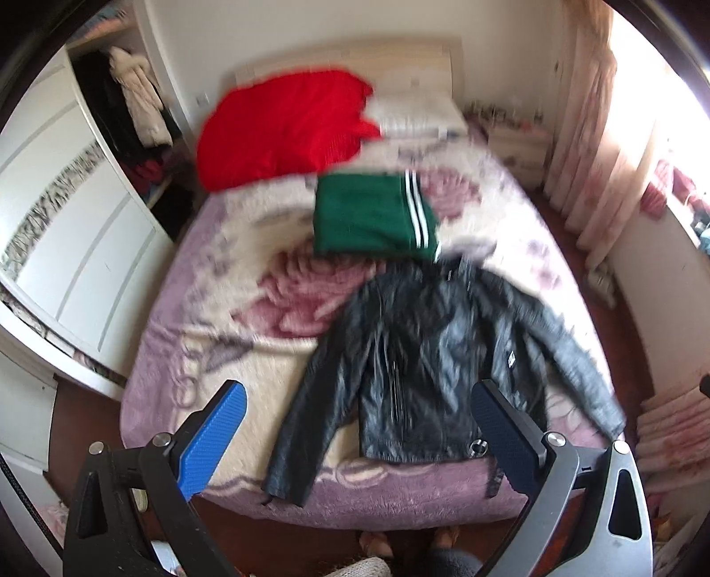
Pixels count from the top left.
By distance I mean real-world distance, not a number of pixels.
(1) Distance between point column 246, row 229 and point column 272, row 178 please
Round it. Write numbers in words.
Solution: twenty-eight centimetres
(2) Point column 515, row 369 or point column 322, row 319: which one is farther away from the camera?
Solution: point column 322, row 319
(3) Which of the two, point column 448, row 484 or point column 272, row 178, is further from the camera?
Solution: point column 272, row 178
